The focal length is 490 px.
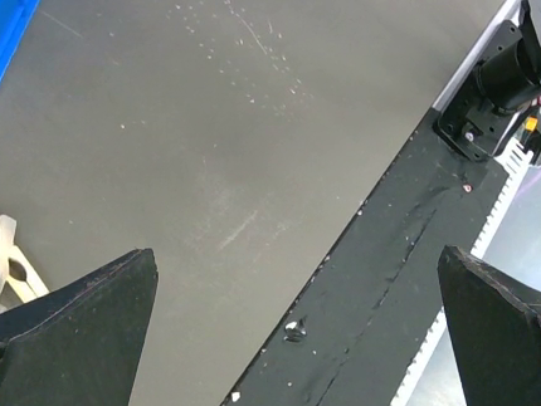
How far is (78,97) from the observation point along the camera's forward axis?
37.5 centimetres

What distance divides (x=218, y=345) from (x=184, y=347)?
25 millimetres

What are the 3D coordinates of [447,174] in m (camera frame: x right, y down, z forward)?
(0.176, -0.029, 0.482)

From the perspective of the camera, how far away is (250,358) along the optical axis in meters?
0.375

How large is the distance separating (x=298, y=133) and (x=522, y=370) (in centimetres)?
35.8

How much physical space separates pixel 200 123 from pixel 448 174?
0.250 metres

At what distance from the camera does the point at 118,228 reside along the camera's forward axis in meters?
0.364

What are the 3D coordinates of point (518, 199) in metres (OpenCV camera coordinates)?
(0.265, -0.004, 0.510)

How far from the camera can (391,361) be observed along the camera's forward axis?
41.2 centimetres

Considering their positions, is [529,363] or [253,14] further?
[253,14]

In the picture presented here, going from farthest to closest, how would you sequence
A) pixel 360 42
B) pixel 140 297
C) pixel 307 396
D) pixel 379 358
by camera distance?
pixel 360 42 → pixel 379 358 → pixel 307 396 → pixel 140 297

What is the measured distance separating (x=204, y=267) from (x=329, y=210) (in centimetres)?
12.1

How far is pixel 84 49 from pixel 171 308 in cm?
21.1

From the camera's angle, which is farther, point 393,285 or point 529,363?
point 393,285

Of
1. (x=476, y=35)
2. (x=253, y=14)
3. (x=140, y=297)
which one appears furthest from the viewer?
(x=476, y=35)

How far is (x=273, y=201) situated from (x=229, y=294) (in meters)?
0.085

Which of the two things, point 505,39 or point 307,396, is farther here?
point 505,39

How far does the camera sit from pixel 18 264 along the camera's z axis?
325mm

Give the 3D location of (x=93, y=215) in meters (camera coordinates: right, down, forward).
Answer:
(-0.127, 0.009, 0.360)

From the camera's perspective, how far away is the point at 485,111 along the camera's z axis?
19.90 inches

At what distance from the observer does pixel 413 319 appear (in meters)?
0.429

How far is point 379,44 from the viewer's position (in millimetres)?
495

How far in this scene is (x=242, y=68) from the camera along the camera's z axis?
0.432 metres
